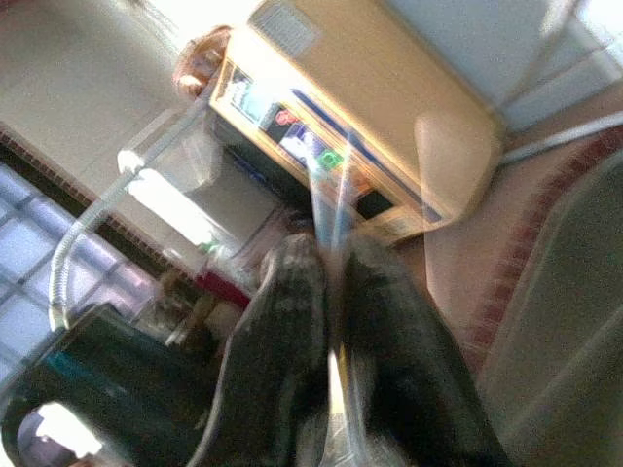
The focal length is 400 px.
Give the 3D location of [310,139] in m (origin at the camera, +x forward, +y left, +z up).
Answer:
(0.400, -0.002, 0.092)

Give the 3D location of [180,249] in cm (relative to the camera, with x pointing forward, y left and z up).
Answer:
(102.6, 33.6, -5.4)

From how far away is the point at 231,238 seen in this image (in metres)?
0.556

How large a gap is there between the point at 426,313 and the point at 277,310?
0.080 feet

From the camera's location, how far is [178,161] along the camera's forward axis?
21.78 inches

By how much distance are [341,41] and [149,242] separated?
2.650 ft

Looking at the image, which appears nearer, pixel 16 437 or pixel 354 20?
pixel 354 20

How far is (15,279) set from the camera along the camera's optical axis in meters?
1.085

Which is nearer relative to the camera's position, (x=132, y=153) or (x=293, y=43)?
(x=293, y=43)

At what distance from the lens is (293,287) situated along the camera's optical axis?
0.223 feet

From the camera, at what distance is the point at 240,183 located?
56.7cm

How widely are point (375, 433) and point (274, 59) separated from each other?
338 millimetres

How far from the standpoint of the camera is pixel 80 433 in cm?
48.9

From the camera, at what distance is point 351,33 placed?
38.1cm

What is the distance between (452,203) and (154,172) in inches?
15.66

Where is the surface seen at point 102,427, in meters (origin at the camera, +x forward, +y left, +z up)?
(0.494, 0.261, -0.253)

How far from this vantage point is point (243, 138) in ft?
1.594

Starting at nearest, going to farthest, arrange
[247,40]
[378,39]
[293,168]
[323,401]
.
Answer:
[323,401], [247,40], [378,39], [293,168]

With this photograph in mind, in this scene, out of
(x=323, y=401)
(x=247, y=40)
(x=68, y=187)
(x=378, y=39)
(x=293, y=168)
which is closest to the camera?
(x=323, y=401)

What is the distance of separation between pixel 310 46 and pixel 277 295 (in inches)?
13.40

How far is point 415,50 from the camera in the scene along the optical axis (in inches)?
16.48

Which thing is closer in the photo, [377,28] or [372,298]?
[372,298]

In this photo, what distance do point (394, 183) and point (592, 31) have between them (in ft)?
0.673
